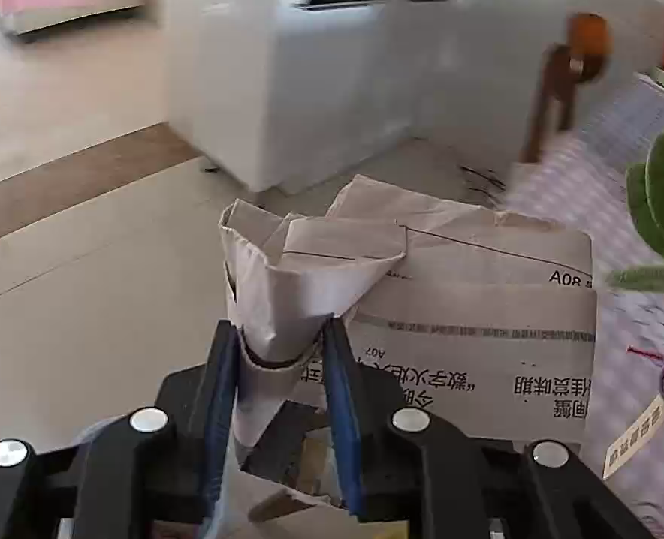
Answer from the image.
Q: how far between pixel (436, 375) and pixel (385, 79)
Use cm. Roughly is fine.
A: 140
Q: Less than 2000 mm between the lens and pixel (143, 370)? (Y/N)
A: Y
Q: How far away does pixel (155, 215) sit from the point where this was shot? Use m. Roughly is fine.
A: 1.25
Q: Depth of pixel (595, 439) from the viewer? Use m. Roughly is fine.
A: 0.22
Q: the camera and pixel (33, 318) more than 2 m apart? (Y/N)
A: N
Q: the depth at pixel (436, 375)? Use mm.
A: 128
